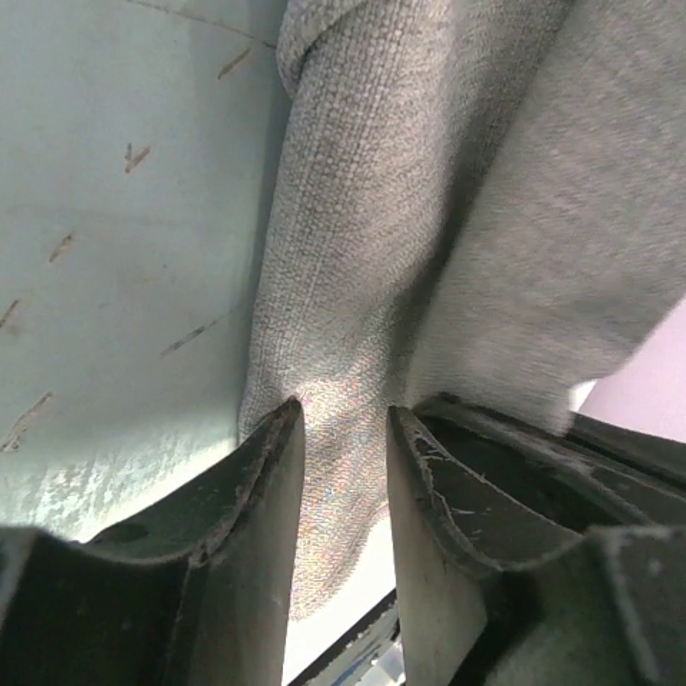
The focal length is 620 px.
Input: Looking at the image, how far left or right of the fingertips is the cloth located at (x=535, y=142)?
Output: Right by 3.9 cm
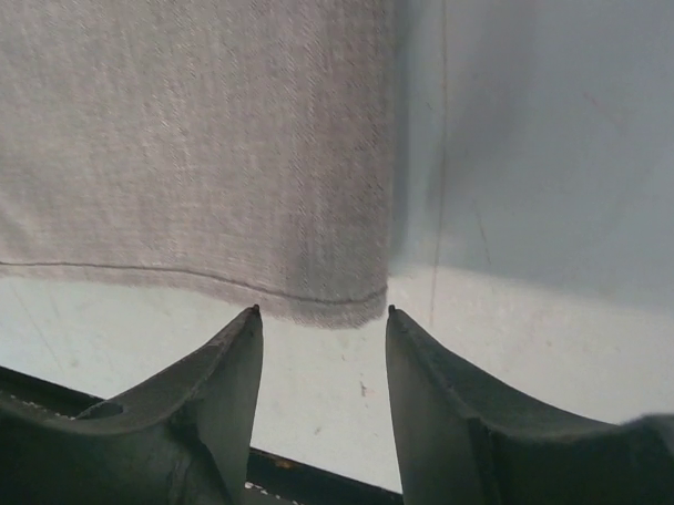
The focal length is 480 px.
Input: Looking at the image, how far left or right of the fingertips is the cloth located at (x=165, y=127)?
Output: Left by 6.3 cm
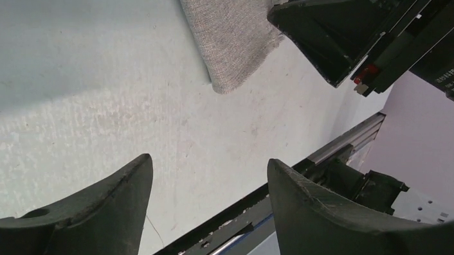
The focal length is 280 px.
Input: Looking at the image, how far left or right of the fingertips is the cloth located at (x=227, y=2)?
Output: Right by 1.3 cm
